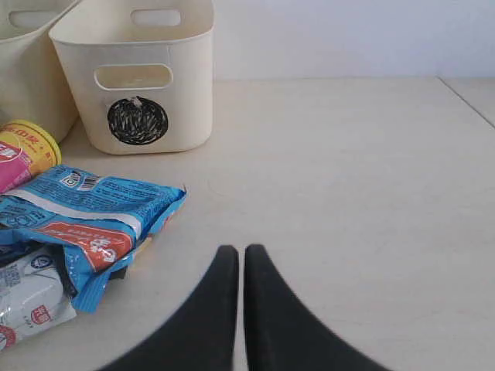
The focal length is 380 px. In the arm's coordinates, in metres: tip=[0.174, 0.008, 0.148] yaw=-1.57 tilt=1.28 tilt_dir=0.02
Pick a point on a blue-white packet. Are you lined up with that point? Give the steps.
Blue-white packet: pixel (86, 224)
Going straight down, the gripper lands: below the image
Offset right in the image: about -0.132 m
Offset up in the image: about 0.142 m
Image right, in the arm's axes = (cos(yaw), sin(yaw)) = (cos(-1.57), sin(-1.57)) = (0.001, -1.000)
Image up, in the arm's axes = (-sin(yaw), cos(yaw)) = (1.000, 0.001)
Move = offset right * image right + offset up * image up = -0.132 * (0.001, -1.000) + 0.142 * (1.000, 0.001) = (0.142, 0.132) m
New position = tip + move = (0.174, 0.008) + (0.142, 0.132) = (0.316, 0.140) m
Distance to move = sqrt(0.142^2 + 0.132^2) = 0.194 m
Lined up (within 0.02 m)? 0.194 >= 0.02, so no
